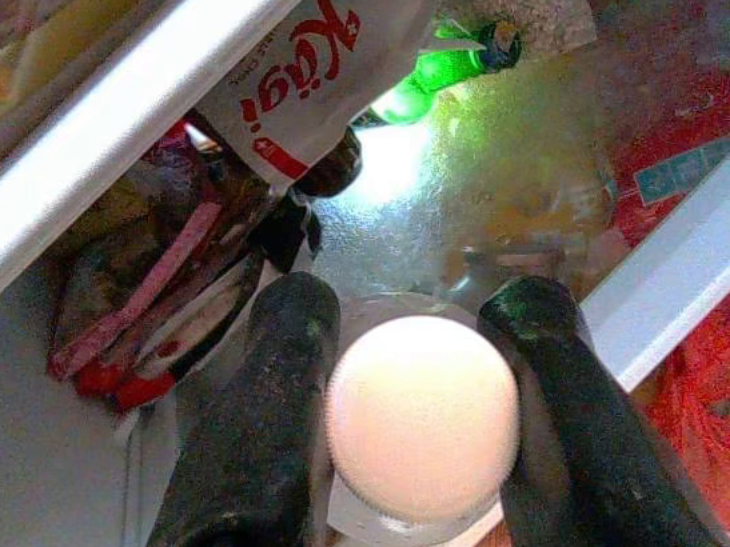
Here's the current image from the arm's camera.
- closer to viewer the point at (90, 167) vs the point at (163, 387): the point at (90, 167)
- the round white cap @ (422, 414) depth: 3 inches
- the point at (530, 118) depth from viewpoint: 13 inches
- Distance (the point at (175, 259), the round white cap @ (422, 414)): 11 inches
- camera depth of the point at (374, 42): 12 inches
